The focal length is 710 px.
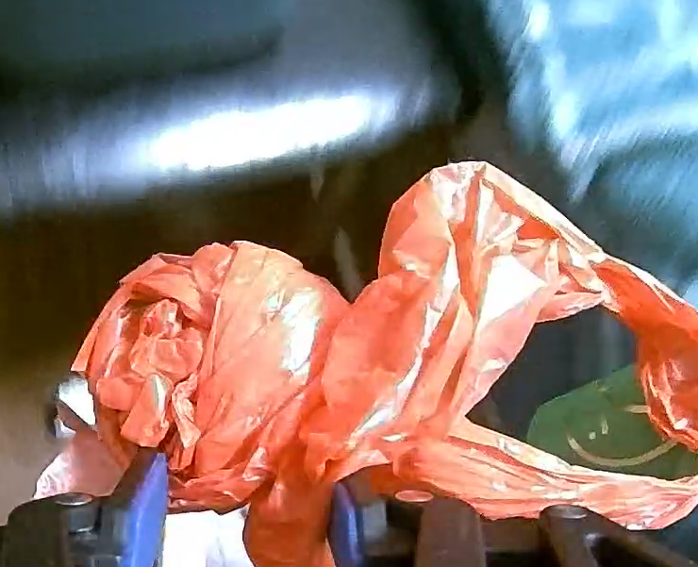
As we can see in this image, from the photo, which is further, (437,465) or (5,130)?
(5,130)

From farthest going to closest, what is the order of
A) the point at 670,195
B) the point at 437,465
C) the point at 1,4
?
1. the point at 670,195
2. the point at 1,4
3. the point at 437,465

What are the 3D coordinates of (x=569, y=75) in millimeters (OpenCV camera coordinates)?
(129, -118, 381)

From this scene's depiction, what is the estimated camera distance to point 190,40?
34.8cm

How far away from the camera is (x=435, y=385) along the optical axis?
0.131 m

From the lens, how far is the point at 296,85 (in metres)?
0.400

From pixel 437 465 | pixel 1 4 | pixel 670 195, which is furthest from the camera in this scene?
pixel 670 195

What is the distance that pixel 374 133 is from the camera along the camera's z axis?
41.6 cm

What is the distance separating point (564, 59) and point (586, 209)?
87 mm

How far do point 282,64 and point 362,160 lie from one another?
75 millimetres

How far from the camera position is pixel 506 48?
0.409 metres

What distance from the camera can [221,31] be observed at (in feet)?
1.159

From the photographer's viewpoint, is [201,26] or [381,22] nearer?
[201,26]

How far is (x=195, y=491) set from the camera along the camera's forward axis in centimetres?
12.7

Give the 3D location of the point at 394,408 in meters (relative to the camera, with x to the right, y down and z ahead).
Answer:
(0.009, 0.023, 0.128)

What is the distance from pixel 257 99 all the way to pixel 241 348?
0.279m

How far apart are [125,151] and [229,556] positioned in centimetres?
50.4

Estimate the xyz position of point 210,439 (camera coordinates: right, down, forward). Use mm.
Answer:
(-25, 29, 128)

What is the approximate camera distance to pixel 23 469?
682 millimetres

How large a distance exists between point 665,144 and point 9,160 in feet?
1.151

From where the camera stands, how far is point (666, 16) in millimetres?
401

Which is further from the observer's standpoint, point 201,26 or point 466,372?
point 201,26

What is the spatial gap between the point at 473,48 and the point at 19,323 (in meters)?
0.572
